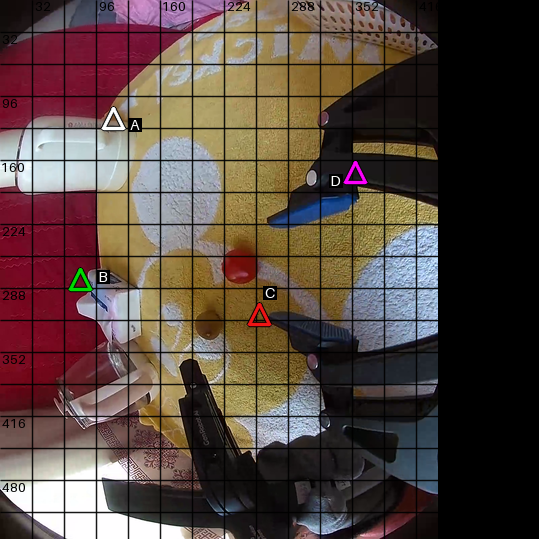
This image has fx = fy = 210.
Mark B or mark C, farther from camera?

mark B

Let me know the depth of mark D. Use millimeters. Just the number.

53

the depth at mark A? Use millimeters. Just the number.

275

